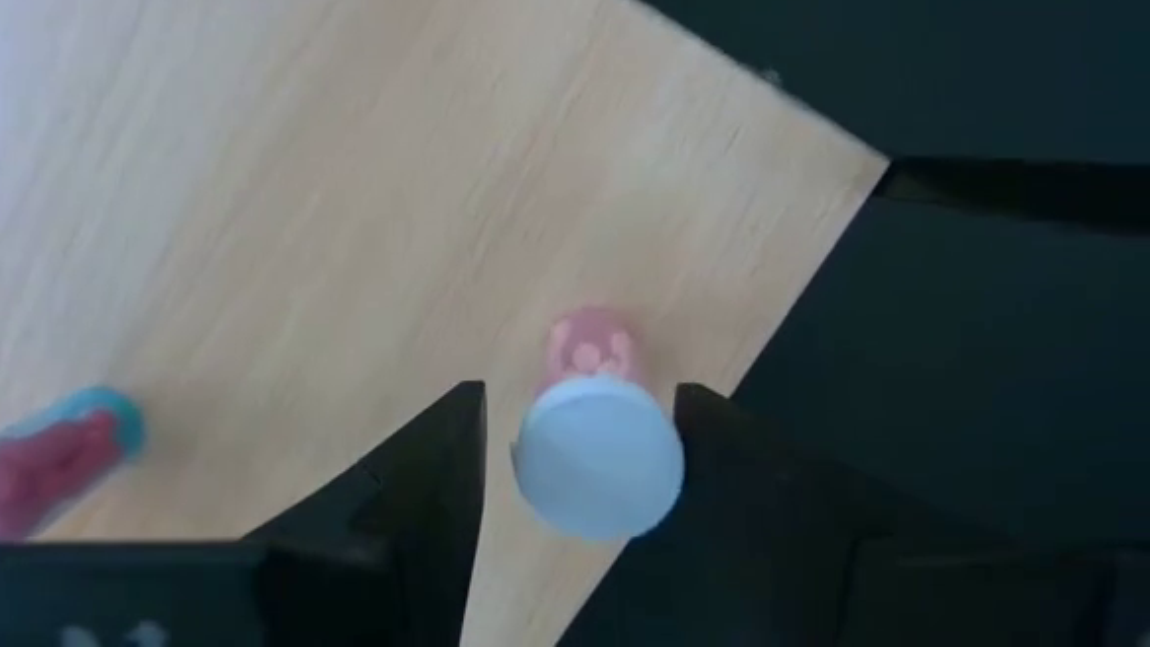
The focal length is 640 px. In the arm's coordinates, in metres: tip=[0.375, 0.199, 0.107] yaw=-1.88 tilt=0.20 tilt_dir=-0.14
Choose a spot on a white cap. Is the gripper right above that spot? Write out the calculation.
White cap: at (600, 458)
Spot straight below the gripper: (583, 409)
Error right in the image ≈ 0.001 m
Error up in the image ≈ -0.001 m
Image right, in the arm's axes = (cos(yaw), sin(yaw)) = (cos(-1.88), sin(-1.88)) = (-0.304, -0.953)
Image up, in the arm's axes = (-sin(yaw), cos(yaw)) = (0.953, -0.304)
Move = error right × image right + error up × image up = 0.001 × (-0.304, -0.953) + (-0.001) × (0.953, -0.304) = (-0.001, -0.001) m
Goal = tip + move = (0.375, 0.199) + (-0.001, -0.001) = (0.374, 0.198) m
Length of the move = √((-0.001)² + (-0.001)²) = 0.001 m
Lined up (within 0.02 m)? 0.001 < 0.02, so yes
